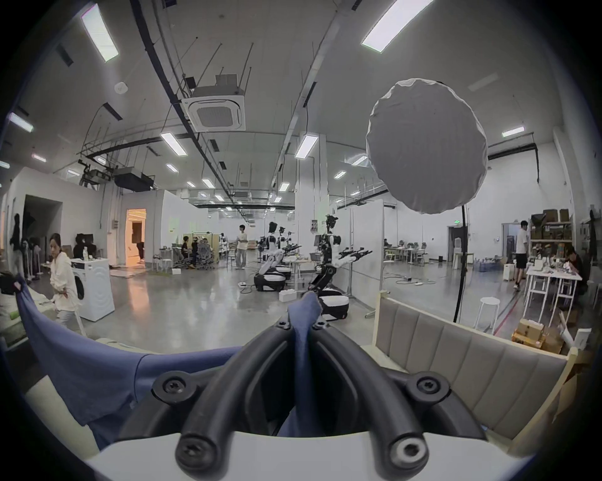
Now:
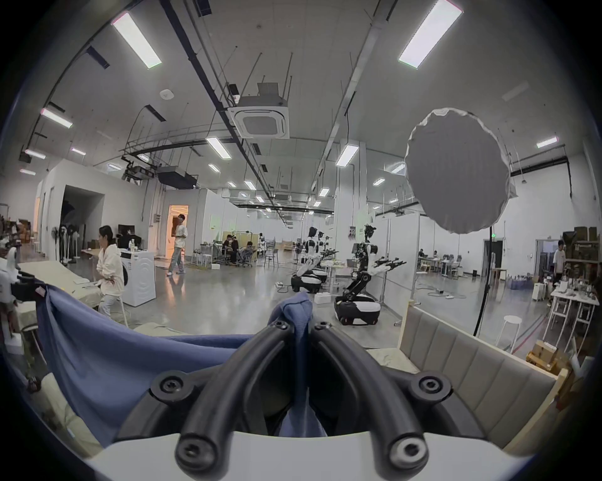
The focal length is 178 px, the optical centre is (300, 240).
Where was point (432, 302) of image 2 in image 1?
[402, 291]
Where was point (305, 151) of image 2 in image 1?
[264, 146]
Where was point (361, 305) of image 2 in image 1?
[329, 300]
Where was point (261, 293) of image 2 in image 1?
[228, 296]
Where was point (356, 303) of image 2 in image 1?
[322, 298]
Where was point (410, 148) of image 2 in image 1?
[372, 125]
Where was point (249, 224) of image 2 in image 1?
[210, 225]
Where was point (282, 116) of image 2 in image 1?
[238, 106]
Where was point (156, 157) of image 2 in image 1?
[113, 158]
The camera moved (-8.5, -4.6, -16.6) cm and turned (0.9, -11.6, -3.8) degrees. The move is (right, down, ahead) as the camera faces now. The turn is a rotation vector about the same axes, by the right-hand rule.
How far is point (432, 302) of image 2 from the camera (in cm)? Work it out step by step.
Match in image 1: (402, 291)
Lens distortion: too large to triangulate
Depth by eye ≈ 339.0 cm
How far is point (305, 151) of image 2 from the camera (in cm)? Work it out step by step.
Match in image 1: (264, 146)
Lens distortion: too large to triangulate
Depth by eye ≈ 708.3 cm
